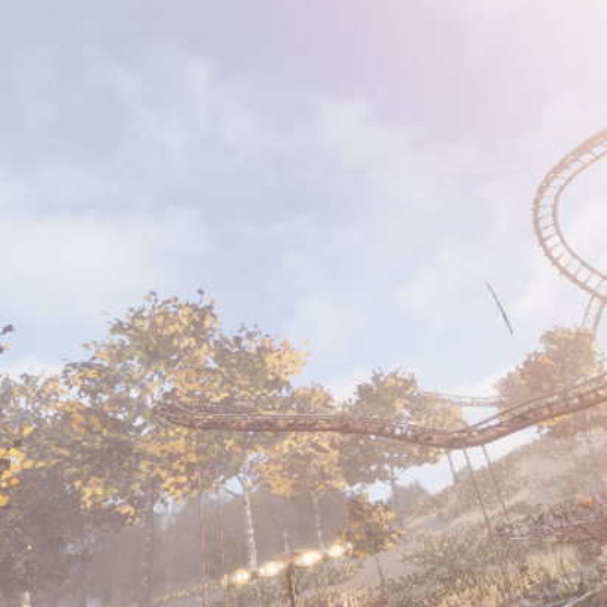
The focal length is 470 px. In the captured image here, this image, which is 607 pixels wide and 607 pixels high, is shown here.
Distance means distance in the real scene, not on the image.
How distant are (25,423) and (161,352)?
98.5 ft

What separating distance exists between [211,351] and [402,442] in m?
29.7

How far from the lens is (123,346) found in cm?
7145

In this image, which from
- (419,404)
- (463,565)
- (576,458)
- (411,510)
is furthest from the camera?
(419,404)

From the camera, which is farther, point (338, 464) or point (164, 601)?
point (164, 601)

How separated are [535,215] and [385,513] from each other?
29926mm

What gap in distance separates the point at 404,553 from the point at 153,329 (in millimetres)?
44179

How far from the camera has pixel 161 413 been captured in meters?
44.9

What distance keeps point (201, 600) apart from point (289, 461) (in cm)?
1973

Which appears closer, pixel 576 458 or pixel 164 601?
pixel 576 458

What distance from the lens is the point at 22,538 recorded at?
57.0 metres

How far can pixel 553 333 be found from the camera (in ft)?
149

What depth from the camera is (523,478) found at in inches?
2349

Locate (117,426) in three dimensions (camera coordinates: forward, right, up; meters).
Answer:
(60.21, -21.29, -14.26)

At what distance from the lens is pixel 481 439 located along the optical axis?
1182 inches

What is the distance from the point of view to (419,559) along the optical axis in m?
46.7

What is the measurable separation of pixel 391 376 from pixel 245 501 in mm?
25921

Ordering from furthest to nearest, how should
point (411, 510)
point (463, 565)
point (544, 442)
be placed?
point (411, 510) → point (544, 442) → point (463, 565)

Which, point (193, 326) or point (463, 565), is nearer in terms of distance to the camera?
point (463, 565)

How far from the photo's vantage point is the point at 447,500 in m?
68.5

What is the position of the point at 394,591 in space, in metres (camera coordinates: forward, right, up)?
(38.25, 7.43, -22.59)

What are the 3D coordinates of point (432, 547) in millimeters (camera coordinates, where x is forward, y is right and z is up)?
(49132, 13589, -25023)

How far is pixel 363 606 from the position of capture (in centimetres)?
3613
